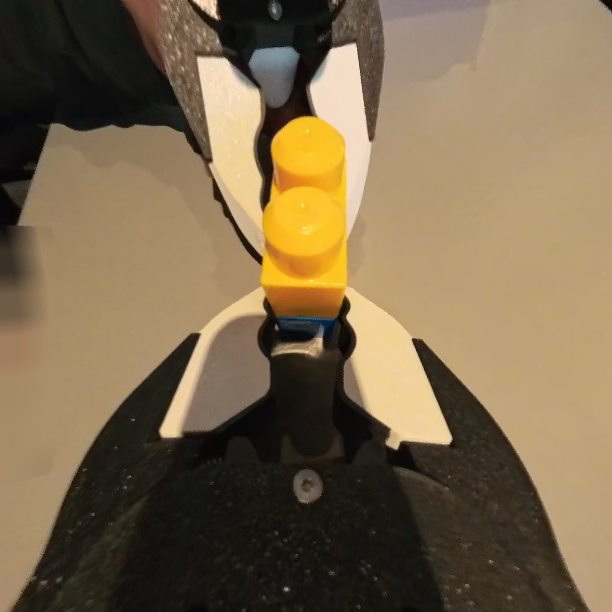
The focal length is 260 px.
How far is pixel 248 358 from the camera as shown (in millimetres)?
81

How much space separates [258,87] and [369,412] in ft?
0.481

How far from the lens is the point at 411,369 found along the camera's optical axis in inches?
3.06

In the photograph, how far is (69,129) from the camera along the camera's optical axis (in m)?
0.235

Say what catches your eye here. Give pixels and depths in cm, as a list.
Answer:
- yellow block [304,245]: 7.6 cm
- blue block [299,326]: 12.7 cm

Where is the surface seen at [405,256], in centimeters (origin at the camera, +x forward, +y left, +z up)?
(18.1, -7.0, 3.5)

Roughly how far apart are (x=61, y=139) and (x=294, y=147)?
275mm

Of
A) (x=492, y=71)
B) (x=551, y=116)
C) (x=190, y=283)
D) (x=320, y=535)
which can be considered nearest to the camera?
(x=320, y=535)

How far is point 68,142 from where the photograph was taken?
0.229 metres

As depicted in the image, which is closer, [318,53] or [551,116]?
[318,53]

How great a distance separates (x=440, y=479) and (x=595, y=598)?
15.4 cm

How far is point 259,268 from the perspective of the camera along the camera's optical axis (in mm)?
180

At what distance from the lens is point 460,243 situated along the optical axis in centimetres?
18.3

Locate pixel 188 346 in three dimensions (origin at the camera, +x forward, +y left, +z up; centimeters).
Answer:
(8.6, 3.9, -1.3)

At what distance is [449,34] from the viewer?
0.272 metres

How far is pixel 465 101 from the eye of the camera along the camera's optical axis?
235mm

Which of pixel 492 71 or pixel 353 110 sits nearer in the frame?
pixel 353 110

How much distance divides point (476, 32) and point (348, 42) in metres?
0.276
